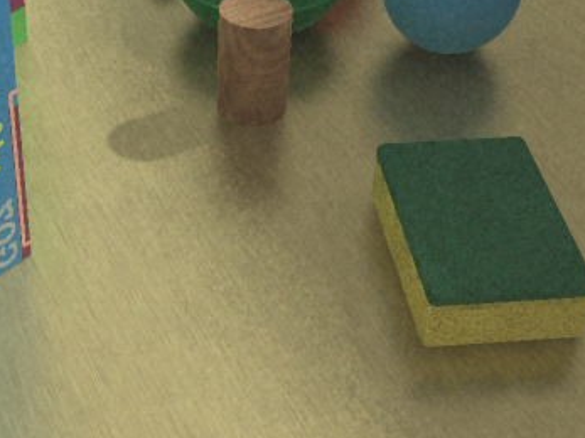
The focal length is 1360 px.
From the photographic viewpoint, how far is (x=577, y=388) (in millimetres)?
537

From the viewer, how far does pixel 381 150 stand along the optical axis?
60.4 centimetres

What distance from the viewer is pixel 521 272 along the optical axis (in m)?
0.545

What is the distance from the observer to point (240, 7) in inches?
25.33

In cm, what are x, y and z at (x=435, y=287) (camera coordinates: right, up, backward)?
(5.6, -2.7, -53.5)

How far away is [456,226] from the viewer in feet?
1.854

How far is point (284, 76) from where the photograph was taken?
2.152 feet

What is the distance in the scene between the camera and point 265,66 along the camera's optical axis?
0.644 metres

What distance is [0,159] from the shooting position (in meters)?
0.536

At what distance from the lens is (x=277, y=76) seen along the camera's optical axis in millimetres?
651

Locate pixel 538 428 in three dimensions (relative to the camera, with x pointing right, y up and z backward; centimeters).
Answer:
(9.2, -7.9, -51.9)
